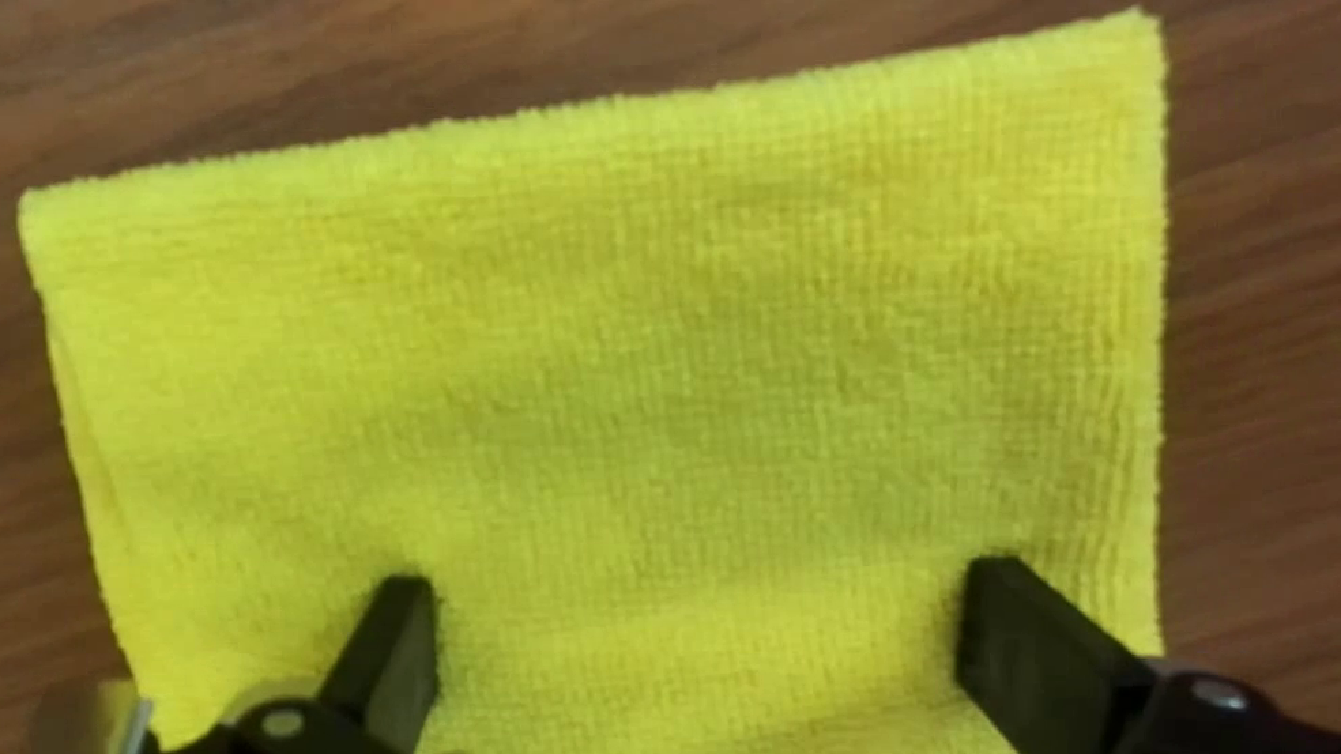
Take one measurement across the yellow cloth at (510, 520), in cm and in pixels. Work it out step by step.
Physical span: about 16.2 cm
Edges: (102, 585), (1159, 417)
Span in pixels = sqrt((1159 - 102)^2 + (585 - 417)^2) = 1070 px
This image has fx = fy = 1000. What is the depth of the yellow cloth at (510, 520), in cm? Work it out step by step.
Depth = focal length * physical span / span in pixels = 1000 * 16.2 / 1070 = 15.1 cm
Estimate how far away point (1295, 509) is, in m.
0.18
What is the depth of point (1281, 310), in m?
0.17
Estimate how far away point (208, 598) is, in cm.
15.5
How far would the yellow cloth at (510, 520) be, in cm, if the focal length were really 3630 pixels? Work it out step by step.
Depth = focal length * physical span / span in pixels = 3630 * 16.2 / 1070 = 55.0 cm
